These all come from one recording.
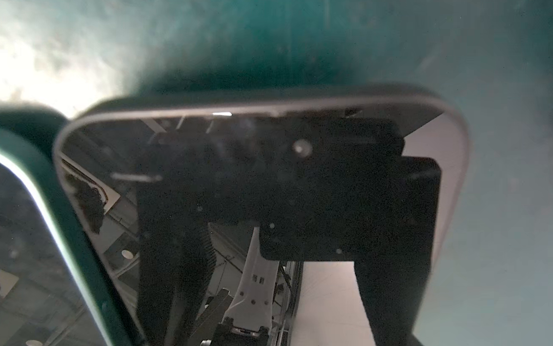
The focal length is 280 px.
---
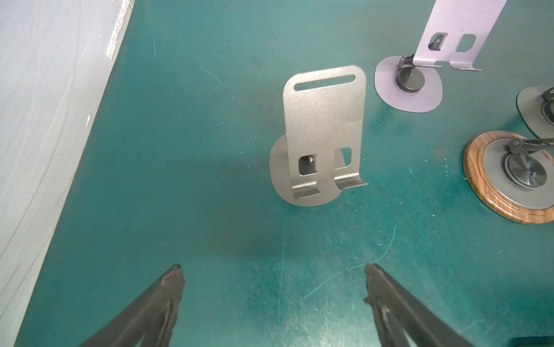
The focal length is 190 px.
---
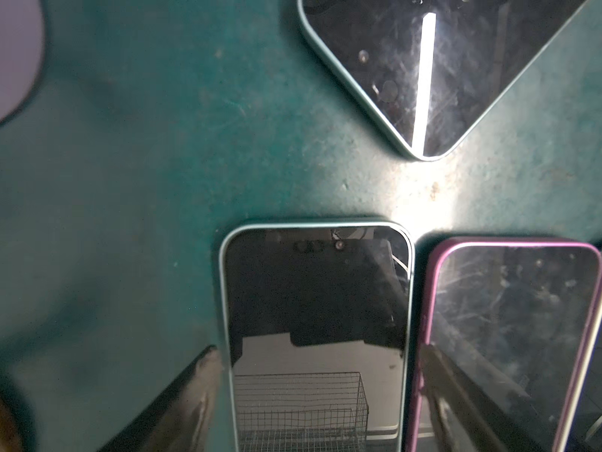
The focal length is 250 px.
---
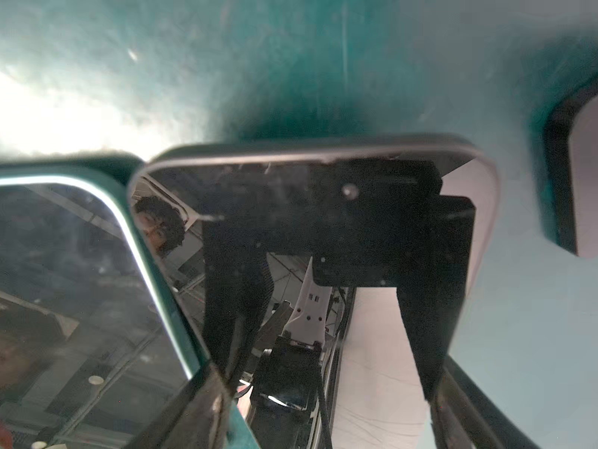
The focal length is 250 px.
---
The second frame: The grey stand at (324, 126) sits 0.140 m from the camera.
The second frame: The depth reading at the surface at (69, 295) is 0.177 m.
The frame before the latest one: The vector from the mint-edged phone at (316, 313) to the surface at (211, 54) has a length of 0.098 m.
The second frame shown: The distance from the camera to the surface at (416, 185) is 0.204 m.
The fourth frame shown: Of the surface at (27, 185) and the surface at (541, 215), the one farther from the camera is the surface at (541, 215).
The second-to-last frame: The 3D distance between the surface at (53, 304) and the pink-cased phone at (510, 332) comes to 0.186 m.
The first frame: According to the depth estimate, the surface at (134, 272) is 0.071 m from the camera.
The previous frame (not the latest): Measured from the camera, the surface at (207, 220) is 0.100 m away.
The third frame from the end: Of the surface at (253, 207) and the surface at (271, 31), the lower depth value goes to the surface at (253, 207).
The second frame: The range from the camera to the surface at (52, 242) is 0.193 m.
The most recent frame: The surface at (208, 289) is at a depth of 0.076 m.
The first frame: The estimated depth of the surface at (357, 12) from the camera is 0.062 m.
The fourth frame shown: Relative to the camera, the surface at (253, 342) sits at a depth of 0.091 m.
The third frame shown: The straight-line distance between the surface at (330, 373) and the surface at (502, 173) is 0.109 m.
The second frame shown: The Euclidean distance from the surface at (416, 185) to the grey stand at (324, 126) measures 0.138 m.
